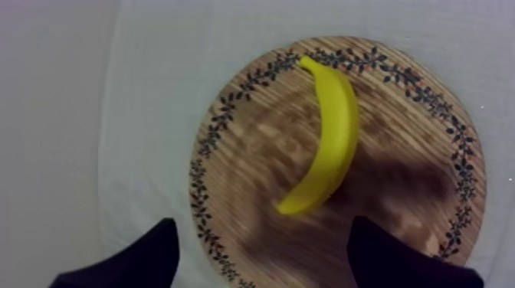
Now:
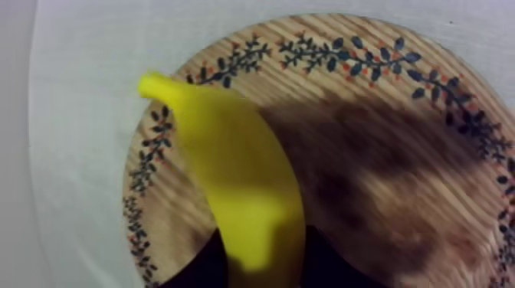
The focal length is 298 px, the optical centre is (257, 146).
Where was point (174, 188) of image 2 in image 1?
[232, 149]
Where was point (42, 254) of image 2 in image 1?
[99, 224]
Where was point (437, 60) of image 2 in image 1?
[397, 59]
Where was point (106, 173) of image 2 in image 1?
[174, 148]
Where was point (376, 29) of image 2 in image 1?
[361, 43]
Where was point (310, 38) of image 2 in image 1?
[323, 50]
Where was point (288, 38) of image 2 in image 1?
[310, 50]
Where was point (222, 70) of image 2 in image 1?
[270, 69]
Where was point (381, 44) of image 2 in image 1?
[363, 52]
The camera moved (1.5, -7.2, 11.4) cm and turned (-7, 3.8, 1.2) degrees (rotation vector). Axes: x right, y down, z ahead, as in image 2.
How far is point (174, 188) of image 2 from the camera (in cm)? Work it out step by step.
In image 1: (232, 149)
Lens distortion: small
Corrected for the turn = (232, 149) rotated by (7, -3.8, -1.2) degrees = (211, 113)
Parallax in y = 113 − 188 = -75 px
Pixels from centre = 113 − 146 = -33 px
Depth = (focal length × move down − pixels from centre × move ahead) / parallax = (298 × (-7.2) − (-33) × 11.4) / (-75) = (-2145.6 − (-376.2)) / (-75) = -1769.4 / (-75) = 23.6 cm
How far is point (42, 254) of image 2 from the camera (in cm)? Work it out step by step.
In image 1: (99, 224)
Lens distortion: too large to triangulate
Estimated depth ≈ 32.7 cm
